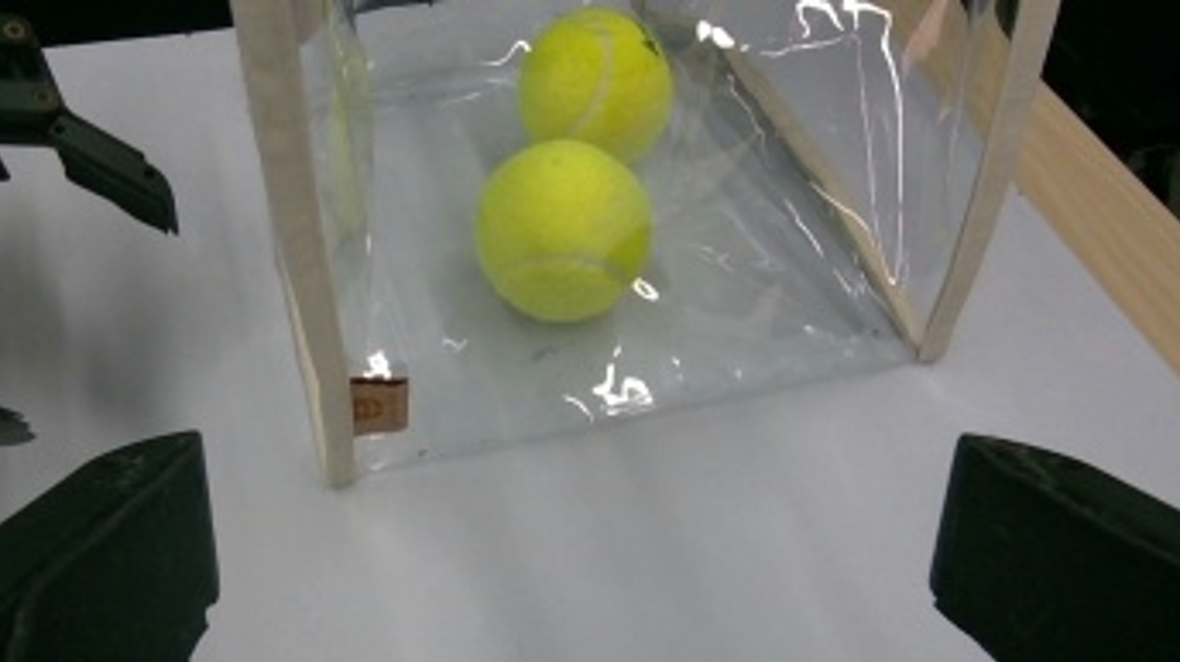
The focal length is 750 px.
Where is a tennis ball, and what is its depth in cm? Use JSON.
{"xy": [564, 214], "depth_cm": 25.7}
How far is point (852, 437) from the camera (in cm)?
28.6
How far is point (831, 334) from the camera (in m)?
0.31
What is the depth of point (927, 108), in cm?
38.4
